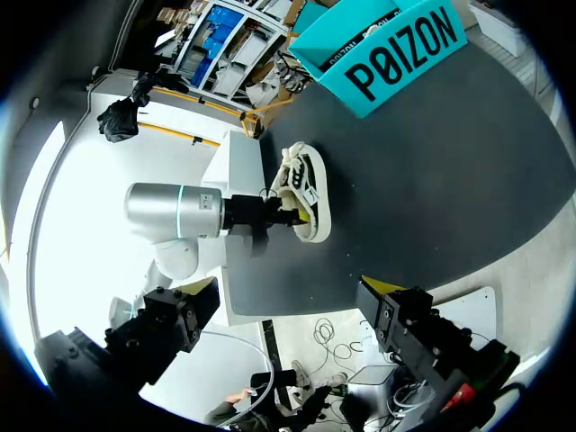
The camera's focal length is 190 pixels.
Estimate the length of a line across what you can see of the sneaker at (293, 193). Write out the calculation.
True size ~ 13.3 cm
Edges: (269, 196), (326, 190)
Size in the image = sqrt((326 - 269)**2 + (196 - 190)**2) = 57 px
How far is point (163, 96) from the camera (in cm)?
156.5
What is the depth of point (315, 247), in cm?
44.1
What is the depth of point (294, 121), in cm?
58.5
